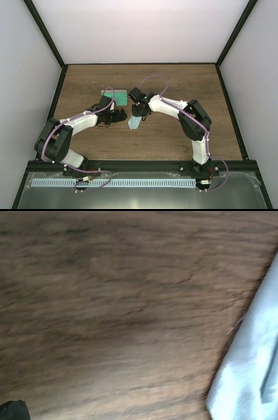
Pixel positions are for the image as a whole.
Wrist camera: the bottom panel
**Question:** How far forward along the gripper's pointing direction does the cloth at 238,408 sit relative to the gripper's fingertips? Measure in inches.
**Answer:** 1.8

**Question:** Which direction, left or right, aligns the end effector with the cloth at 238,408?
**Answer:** right

